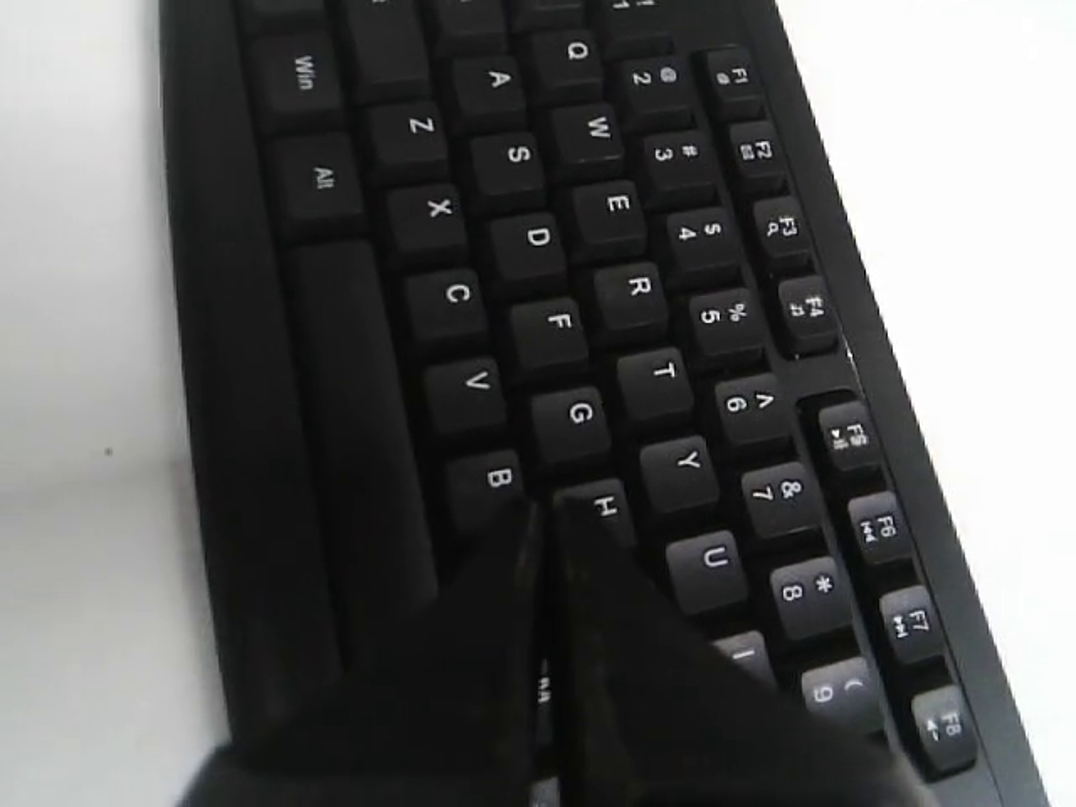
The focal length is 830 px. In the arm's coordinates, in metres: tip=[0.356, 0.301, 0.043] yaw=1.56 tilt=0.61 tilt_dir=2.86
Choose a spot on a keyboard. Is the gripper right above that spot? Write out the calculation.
Keyboard: pixel (510, 251)
Where the gripper would land: (507, 593)
Error right in the image ≈ -0.001 m
Error up in the image ≈ 0.067 m
Image right, in the arm's axes = (cos(yaw), sin(yaw)) = (cos(1.56), sin(1.56)) = (0.011, 1.000)
Image up, in the arm's axes = (-sin(yaw), cos(yaw)) = (-1.000, 0.011)
Move = error right × image right + error up × image up = -0.001 × (0.011, 1.000) + 0.067 × (-1.000, 0.011) = (-0.067, 0.000) m
New position = tip + move = (0.356, 0.301) + (-0.067, 0.000) = (0.289, 0.301) m
Distance to move = √((-0.067)² + 0.000²) = 0.067 m
Lined up (within 0.02 m)? 0.067 ≥ 0.02, so no
